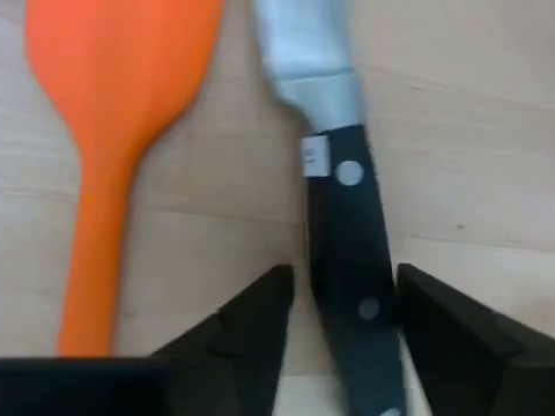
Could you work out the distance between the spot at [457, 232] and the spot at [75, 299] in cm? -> 8.9 cm.
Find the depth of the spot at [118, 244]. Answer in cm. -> 8.2 cm.
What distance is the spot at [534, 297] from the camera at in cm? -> 9.7 cm.
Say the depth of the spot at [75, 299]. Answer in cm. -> 8.3 cm.
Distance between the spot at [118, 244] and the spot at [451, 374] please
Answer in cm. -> 7.4 cm.
